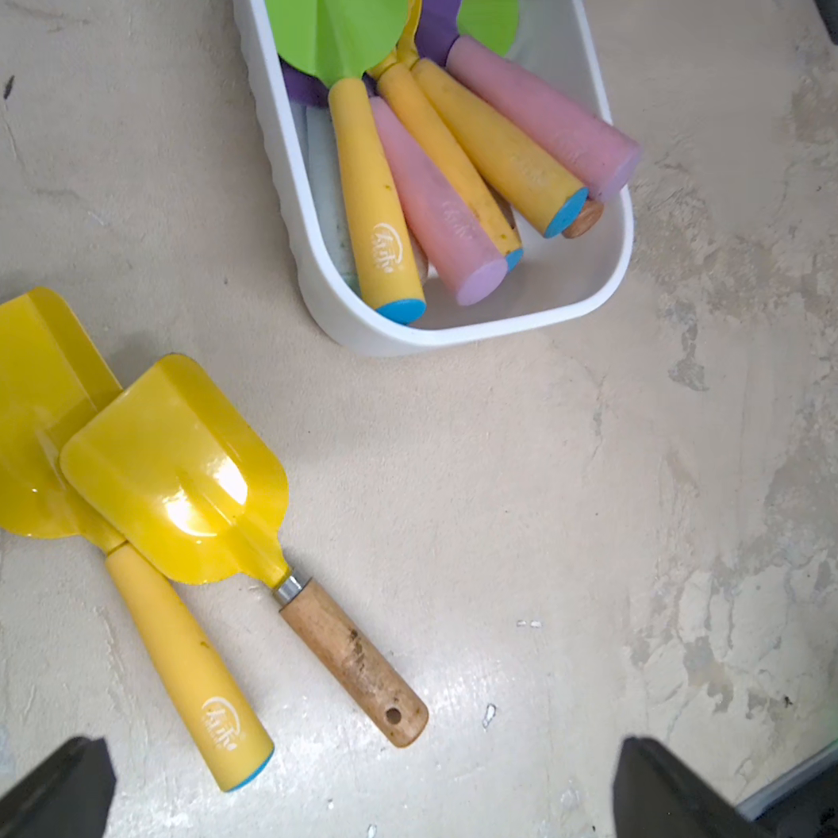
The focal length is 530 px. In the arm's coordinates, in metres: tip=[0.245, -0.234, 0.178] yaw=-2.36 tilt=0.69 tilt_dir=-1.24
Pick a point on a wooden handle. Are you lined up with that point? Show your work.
Wooden handle: at (355, 663)
Spot straight below the gripper: (246, 630)
Gap right in the picture: about 0.043 m
Gap up in the picture: about -0.012 m
Picture right, in the arm's axes = (cos(yaw), sin(yaw)) = (cos(-2.36), sin(-2.36)) = (-0.710, -0.704)
Picture up, in the arm's axes = (-sin(yaw), cos(yaw)) = (0.704, -0.710)
Move = gap right * picture right + gap up * picture up = 0.043 * (-0.710, -0.704) + (-0.012) * (0.704, -0.710) = (-0.039, -0.022) m
Target = tip + move = (0.245, -0.234) + (-0.039, -0.022) = (0.206, -0.256) m
Length of the move = sqrt((-0.039)^2 + (-0.022)^2) = 0.045 m
Lined up (within 0.02 m)? 0.045 >= 0.02, so no
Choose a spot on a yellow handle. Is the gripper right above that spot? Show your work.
Yellow handle: at (218, 716)
Spot straight below the gripper: (246, 630)
Gap right in the picture: about -0.014 m
Gap up in the picture: about -0.026 m
Picture right, in the arm's axes = (cos(yaw), sin(yaw)) = (cos(-2.36), sin(-2.36)) = (-0.710, -0.704)
Picture up, in the arm's axes = (-sin(yaw), cos(yaw)) = (0.704, -0.710)
Move = gap right * picture right + gap up * picture up = -0.014 * (-0.710, -0.704) + (-0.026) * (0.704, -0.710) = (-0.008, 0.028) m
Target = tip + move = (0.245, -0.234) + (-0.008, 0.028) = (0.237, -0.206) m
Length of the move = sqrt((-0.008)^2 + 0.028^2) = 0.029 m
Lined up (within 0.02 m)? 0.029 >= 0.02, so no
